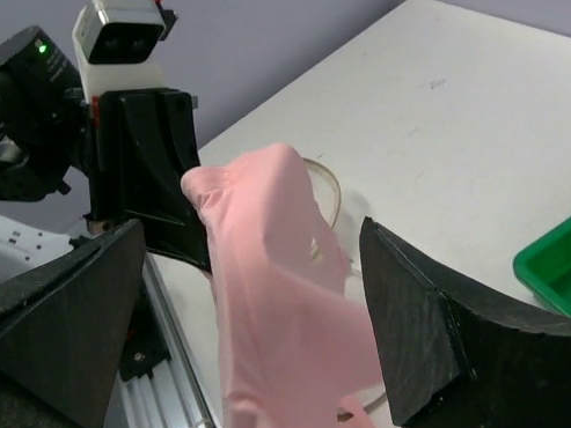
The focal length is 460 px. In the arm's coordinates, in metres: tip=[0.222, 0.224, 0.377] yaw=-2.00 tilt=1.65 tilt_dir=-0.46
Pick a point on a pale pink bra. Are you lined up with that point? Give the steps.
Pale pink bra: at (297, 344)
Spot straight below the gripper: (326, 323)
Offset right in the image: about -0.013 m
Offset up in the image: about -0.007 m
Image right, in the arm's axes = (cos(yaw), sin(yaw)) = (cos(-2.00), sin(-2.00)) = (-0.416, -0.909)
Image up, in the arm's axes = (-sin(yaw), cos(yaw)) = (0.909, -0.416)
Move = offset right * image right + offset up * image up = -0.013 * (-0.416, -0.909) + (-0.007) * (0.909, -0.416) = (-0.001, 0.015) m
New position = tip + move = (0.222, 0.224) + (-0.001, 0.015) = (0.221, 0.239) m
Distance to move = sqrt((-0.001)^2 + 0.015^2) = 0.015 m
Lined up (within 0.02 m)? 0.015 < 0.02, so yes
